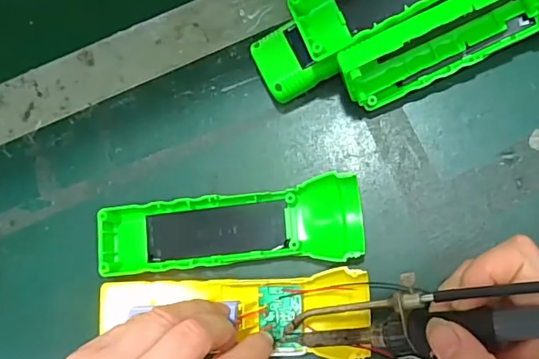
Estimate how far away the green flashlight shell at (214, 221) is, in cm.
30.9
